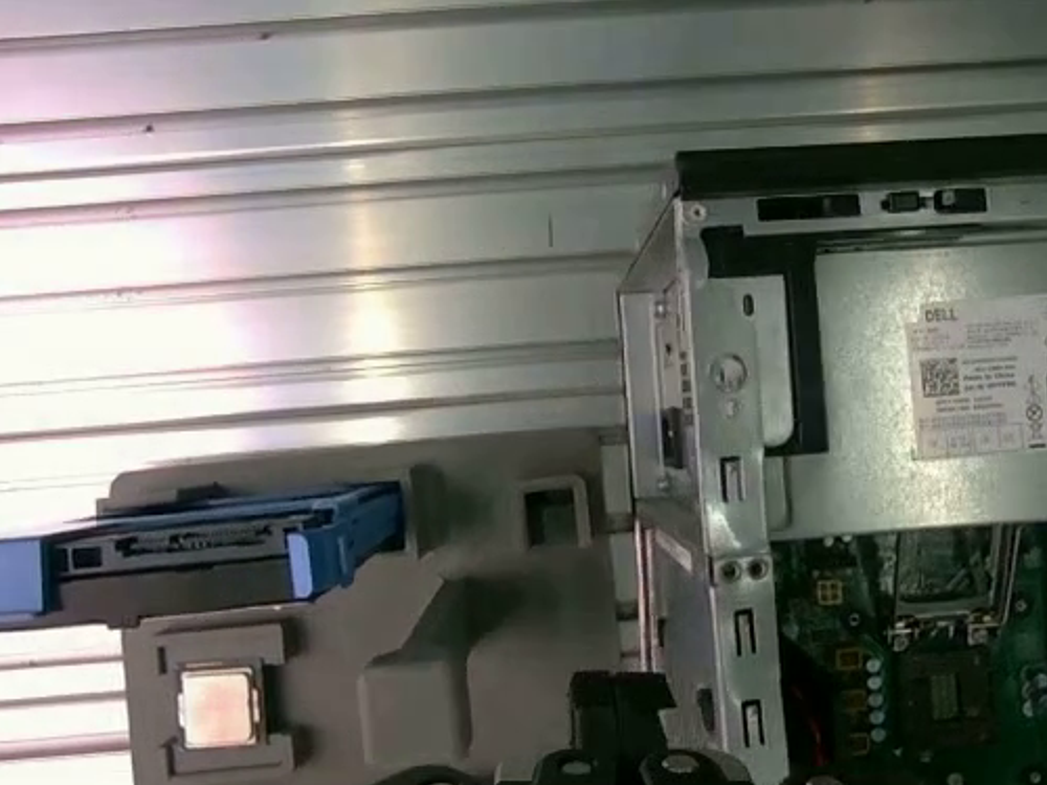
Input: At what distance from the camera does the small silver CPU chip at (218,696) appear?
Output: 35.0 centimetres or so.
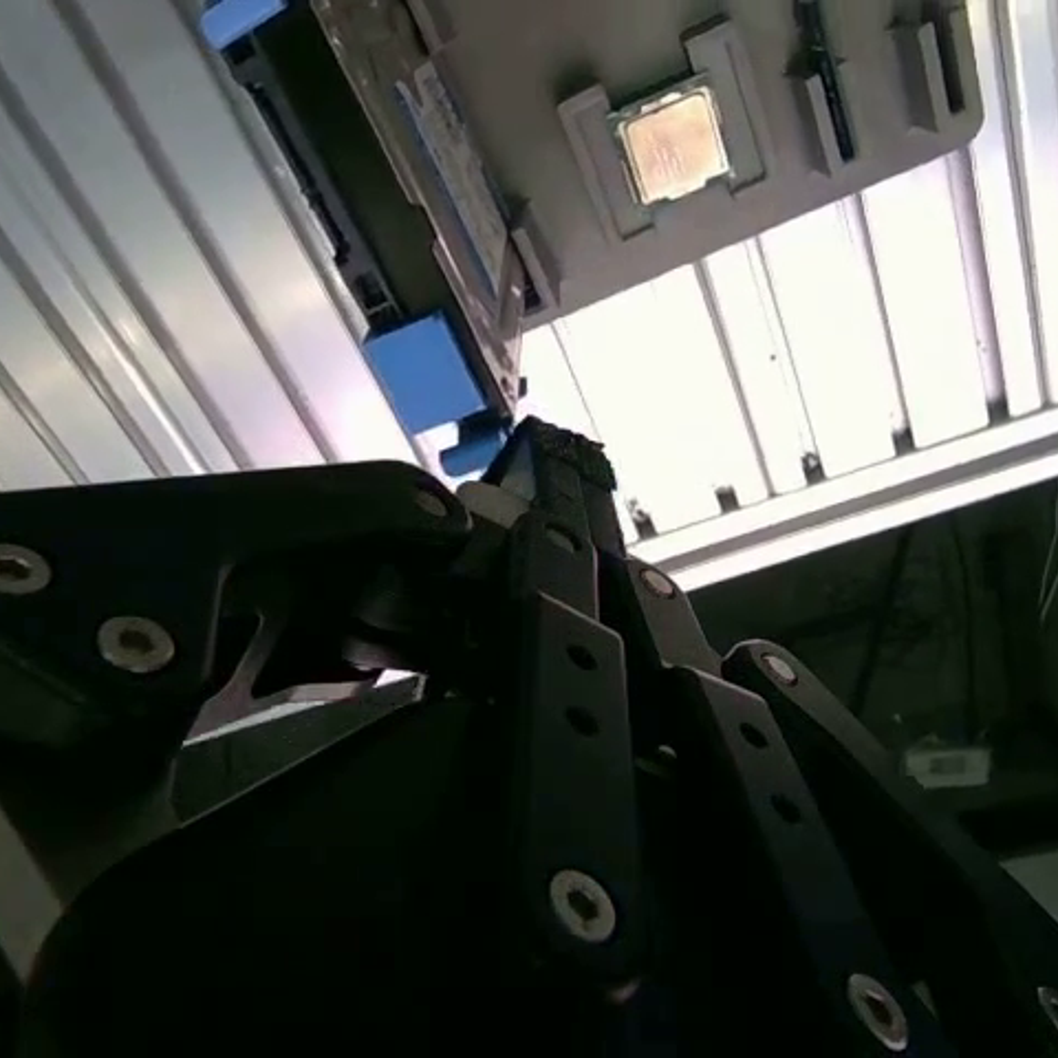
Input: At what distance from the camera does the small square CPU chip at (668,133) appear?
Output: 30.5 centimetres or so.
